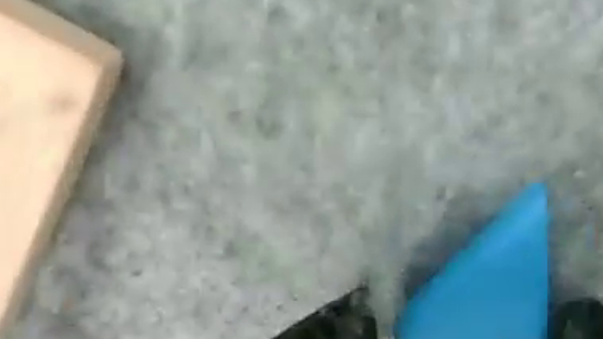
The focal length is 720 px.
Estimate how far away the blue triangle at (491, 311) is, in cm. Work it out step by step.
Real size ~ 2.3 cm
Endpoints: (403, 311), (548, 311)
Size in the image = 548 - 403 = 145 px
Depth = focal length * real size / size in the image = 720 * 2.3 / 145 = 11.4 cm
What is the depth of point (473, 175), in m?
0.110
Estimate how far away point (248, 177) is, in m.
0.110
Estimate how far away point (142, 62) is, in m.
0.103
